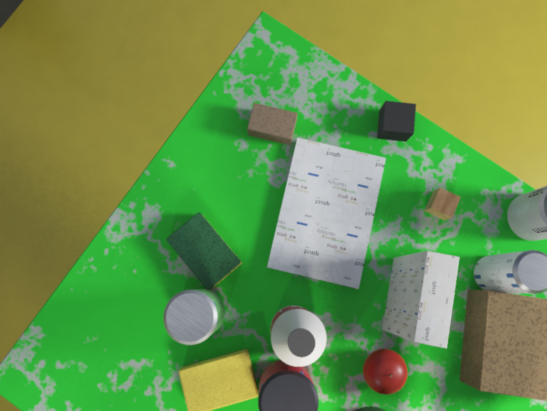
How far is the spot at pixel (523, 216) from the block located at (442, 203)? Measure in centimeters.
10.8 cm
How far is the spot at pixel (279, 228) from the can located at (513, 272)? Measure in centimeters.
31.3 cm
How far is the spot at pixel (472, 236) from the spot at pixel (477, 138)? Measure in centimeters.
81.0 cm
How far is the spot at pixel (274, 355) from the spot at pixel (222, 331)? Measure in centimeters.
8.2 cm
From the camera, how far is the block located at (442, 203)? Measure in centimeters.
76.1 cm
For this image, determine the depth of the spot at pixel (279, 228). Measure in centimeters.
77.3 cm
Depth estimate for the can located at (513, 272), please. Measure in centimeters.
65.0 cm
